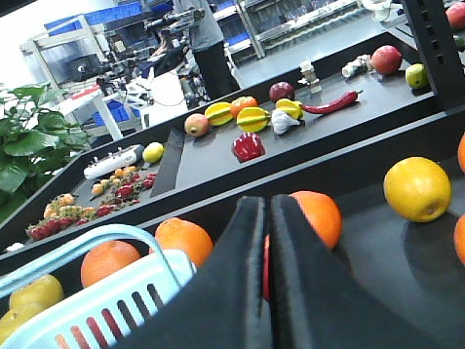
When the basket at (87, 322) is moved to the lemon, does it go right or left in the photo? Right.
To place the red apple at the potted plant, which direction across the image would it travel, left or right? Left.
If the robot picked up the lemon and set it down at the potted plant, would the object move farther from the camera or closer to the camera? Farther.
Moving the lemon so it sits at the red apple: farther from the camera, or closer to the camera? Farther.
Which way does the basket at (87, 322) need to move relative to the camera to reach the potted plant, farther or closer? Farther.
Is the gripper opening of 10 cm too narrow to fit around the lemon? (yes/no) No.
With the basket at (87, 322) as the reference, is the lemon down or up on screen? Up.
